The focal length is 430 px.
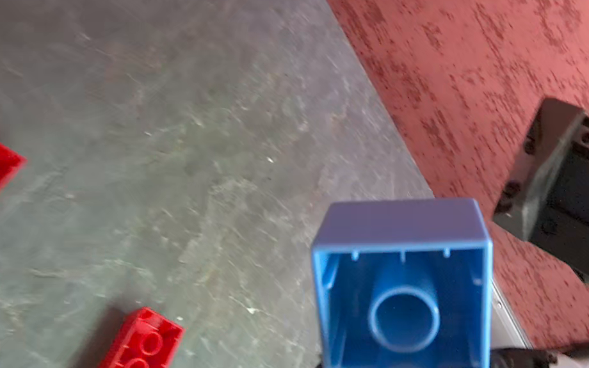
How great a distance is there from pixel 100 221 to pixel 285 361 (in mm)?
185

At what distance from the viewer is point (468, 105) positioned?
2.119 feet

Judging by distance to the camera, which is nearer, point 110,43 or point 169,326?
point 169,326

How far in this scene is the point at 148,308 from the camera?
321 millimetres

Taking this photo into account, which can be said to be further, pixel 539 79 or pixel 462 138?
pixel 462 138

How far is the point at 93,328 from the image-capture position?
0.323m

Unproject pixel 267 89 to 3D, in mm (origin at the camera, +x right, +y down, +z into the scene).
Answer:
(-25, -98, 493)

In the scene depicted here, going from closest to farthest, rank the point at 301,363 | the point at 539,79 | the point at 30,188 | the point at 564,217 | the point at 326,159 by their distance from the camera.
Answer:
the point at 564,217 < the point at 30,188 < the point at 301,363 < the point at 326,159 < the point at 539,79

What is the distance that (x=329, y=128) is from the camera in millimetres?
549

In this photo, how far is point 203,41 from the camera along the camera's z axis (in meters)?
0.450

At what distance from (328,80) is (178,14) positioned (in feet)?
0.676

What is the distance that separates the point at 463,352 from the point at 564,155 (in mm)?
149

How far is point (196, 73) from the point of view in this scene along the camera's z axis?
435mm

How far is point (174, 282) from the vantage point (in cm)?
36.4

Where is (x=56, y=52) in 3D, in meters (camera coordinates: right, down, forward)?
(-0.162, -0.091, 0.356)

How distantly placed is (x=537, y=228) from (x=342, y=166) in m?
0.356

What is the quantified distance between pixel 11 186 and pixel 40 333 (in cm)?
8.4

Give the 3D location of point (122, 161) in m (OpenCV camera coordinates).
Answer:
(-0.120, -0.018, 0.365)

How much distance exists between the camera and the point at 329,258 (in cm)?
8.6

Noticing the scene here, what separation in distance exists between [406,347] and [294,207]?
0.390 m

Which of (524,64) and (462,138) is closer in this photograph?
(524,64)

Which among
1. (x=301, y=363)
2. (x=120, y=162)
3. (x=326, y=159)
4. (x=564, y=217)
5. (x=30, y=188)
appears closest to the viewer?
(x=564, y=217)

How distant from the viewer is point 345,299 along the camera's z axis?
0.091 meters
